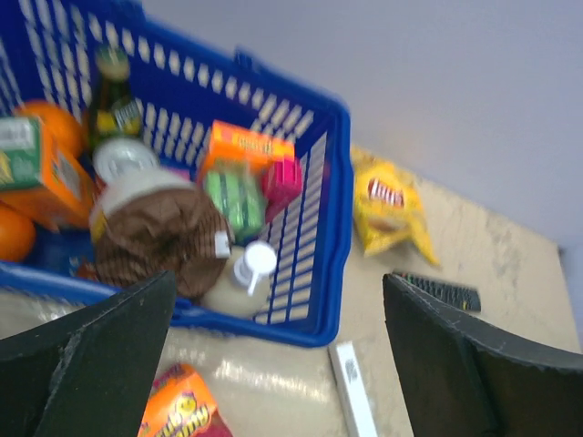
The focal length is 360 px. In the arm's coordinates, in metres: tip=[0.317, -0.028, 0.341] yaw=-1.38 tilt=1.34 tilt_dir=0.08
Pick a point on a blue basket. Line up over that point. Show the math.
Blue basket: pixel (187, 86)
Going straight down, the gripper lands at: (207, 333)
Gap right in the image ≈ -0.046 m
Gap up in the image ≈ 0.281 m
Image right, in the arm's axes = (cos(yaw), sin(yaw)) = (cos(-1.38), sin(-1.38)) = (0.190, -0.982)
Image up, in the arm's axes = (-sin(yaw), cos(yaw)) = (0.982, 0.190)
Move = gap right × image right + gap up × image up = -0.046 × (0.190, -0.982) + 0.281 × (0.982, 0.190) = (0.267, 0.099) m
New position = tip + move = (0.317, -0.028) + (0.267, 0.099) = (0.584, 0.071) m
Length of the move = √(0.267² + 0.099²) = 0.285 m
Already lined up (within 0.02 m)? 0.285 ≥ 0.02, so no
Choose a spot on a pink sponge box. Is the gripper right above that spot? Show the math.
Pink sponge box: pixel (282, 179)
Going straight down, the gripper lands at: (207, 333)
Gap right in the image ≈ 0.069 m
Gap up in the image ≈ 0.173 m
Image right, in the arm's axes = (cos(yaw), sin(yaw)) = (cos(-1.38), sin(-1.38)) = (0.190, -0.982)
Image up, in the arm's axes = (-sin(yaw), cos(yaw)) = (0.982, 0.190)
Move = gap right × image right + gap up × image up = 0.069 × (0.190, -0.982) + 0.173 × (0.982, 0.190) = (0.183, -0.035) m
New position = tip + move = (0.317, -0.028) + (0.183, -0.035) = (0.500, -0.063) m
Length of the move = √(0.183² + (-0.035)²) = 0.186 m
Lined up (within 0.02 m)? 0.186 ≥ 0.02, so no
